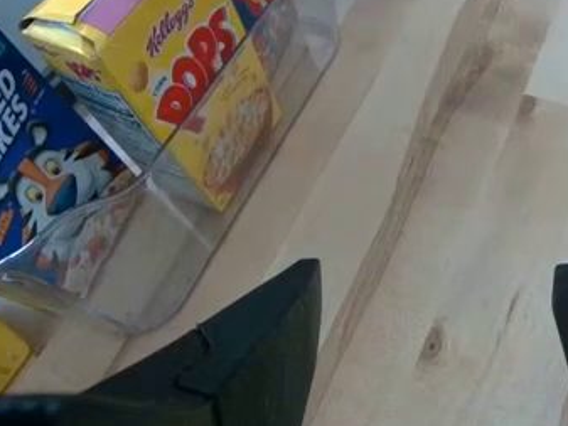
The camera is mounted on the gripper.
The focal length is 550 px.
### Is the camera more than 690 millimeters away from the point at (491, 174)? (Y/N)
N

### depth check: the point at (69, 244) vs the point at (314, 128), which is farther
point at (314, 128)

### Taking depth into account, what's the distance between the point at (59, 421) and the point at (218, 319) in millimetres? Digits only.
44

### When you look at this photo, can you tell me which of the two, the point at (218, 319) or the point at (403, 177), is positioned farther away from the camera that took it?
point at (403, 177)

